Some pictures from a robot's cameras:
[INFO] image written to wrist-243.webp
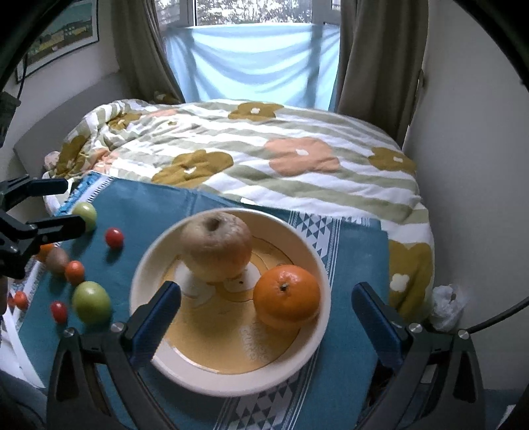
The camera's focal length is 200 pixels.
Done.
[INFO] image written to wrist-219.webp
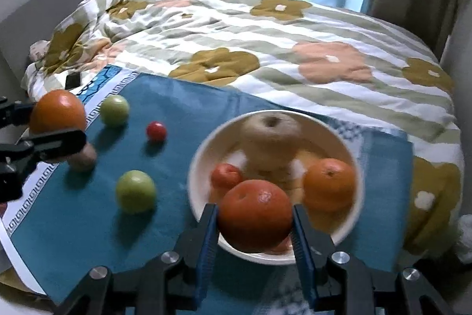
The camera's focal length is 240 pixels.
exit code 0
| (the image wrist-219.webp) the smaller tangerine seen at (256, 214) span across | 3 centimetres. |
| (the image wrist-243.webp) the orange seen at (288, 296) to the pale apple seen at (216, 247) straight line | 7 centimetres. |
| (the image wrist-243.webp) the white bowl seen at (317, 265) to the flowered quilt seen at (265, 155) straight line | 58 centimetres. |
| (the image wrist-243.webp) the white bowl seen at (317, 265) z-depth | 19 centimetres. |
